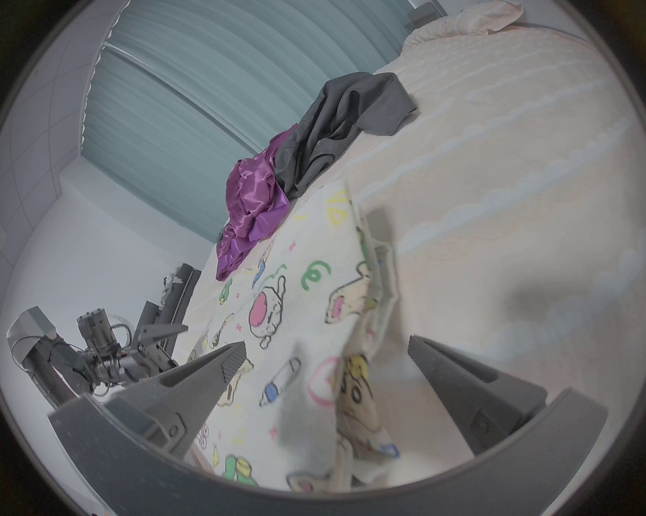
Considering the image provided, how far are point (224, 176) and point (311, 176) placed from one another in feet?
5.554

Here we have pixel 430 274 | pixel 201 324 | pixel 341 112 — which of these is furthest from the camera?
pixel 201 324

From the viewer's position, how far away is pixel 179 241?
75.26 inches

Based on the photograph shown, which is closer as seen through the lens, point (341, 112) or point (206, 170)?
point (341, 112)

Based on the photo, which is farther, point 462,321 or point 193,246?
point 193,246

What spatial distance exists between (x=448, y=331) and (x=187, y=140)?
2039mm

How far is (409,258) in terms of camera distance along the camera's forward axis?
10.2 cm

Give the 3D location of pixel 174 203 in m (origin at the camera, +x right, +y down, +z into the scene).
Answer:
(-1.803, -0.676, 1.681)

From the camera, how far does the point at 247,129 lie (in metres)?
1.177

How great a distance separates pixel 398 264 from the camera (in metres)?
0.106

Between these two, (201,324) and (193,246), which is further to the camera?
(193,246)

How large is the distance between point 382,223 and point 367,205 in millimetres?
32

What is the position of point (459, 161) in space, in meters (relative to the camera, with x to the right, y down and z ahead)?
(0.107, -0.075, 0.102)

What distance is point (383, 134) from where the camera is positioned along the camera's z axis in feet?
0.645

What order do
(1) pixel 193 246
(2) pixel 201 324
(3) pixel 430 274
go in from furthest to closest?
(1) pixel 193 246, (2) pixel 201 324, (3) pixel 430 274

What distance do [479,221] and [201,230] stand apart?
8.741 ft

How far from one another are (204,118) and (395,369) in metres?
1.875

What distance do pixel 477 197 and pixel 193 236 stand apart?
109.15 inches

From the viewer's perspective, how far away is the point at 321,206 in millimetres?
108

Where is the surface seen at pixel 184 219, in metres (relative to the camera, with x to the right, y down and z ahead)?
(-1.810, -0.506, 1.897)

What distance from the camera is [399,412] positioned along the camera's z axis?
2.50 inches

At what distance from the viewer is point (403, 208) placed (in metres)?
0.123

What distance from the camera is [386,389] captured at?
2.92 inches
